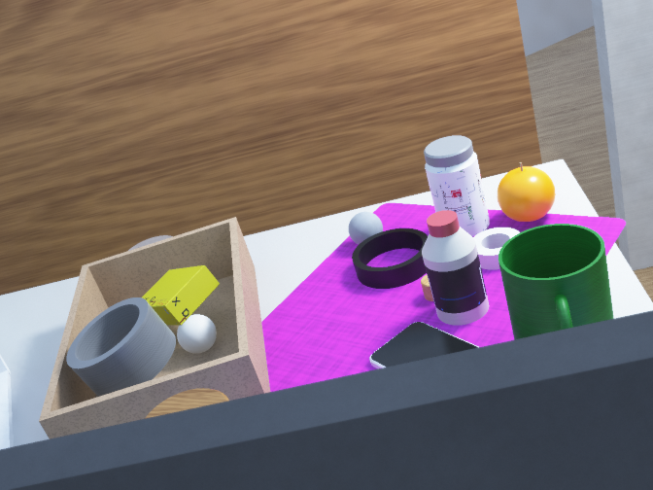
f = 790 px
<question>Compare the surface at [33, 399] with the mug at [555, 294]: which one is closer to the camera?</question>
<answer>the mug at [555, 294]</answer>
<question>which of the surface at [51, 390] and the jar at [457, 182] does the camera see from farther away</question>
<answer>the jar at [457, 182]</answer>
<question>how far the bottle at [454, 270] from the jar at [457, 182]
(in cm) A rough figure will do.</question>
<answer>16 centimeters</answer>
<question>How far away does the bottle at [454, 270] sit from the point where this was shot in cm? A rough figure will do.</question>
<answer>77 centimeters</answer>
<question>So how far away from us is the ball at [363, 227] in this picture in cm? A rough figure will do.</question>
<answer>96 centimeters</answer>
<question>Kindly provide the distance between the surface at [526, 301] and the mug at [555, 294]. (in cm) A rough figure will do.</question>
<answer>3 centimeters</answer>
